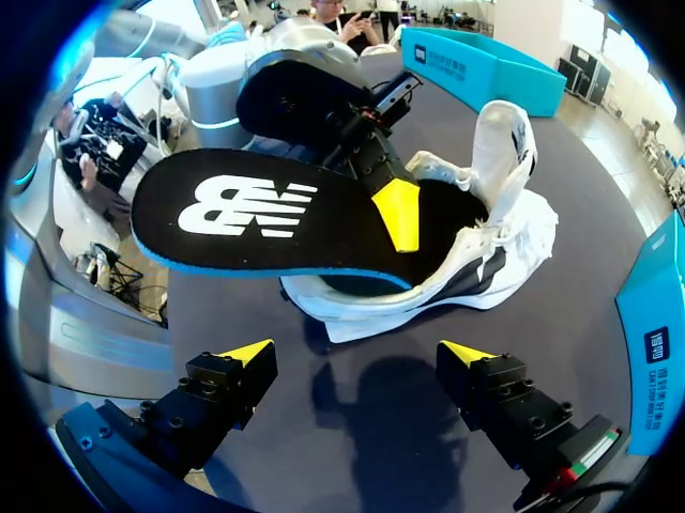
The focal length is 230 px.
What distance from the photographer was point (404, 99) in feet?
0.411

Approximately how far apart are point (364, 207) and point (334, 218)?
2.4 cm

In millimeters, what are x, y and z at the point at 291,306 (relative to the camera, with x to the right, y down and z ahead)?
(-70, 47, 231)

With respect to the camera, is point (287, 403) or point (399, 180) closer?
point (399, 180)

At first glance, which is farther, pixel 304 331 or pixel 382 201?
pixel 304 331

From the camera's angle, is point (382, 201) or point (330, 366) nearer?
point (382, 201)

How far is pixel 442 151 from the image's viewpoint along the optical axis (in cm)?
29.6

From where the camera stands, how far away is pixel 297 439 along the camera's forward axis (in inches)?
6.75

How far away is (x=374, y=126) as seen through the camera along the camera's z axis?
13.1 centimetres

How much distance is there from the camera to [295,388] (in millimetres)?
195

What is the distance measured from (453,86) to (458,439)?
24.09 inches

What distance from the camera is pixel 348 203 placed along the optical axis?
0.111 metres

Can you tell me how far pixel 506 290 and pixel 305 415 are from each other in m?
0.232

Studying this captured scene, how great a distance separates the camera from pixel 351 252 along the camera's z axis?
9.8 centimetres

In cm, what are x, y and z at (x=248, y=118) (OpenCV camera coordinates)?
(-7.1, -9.5, 11.3)

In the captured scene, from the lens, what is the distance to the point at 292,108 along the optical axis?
11.9cm
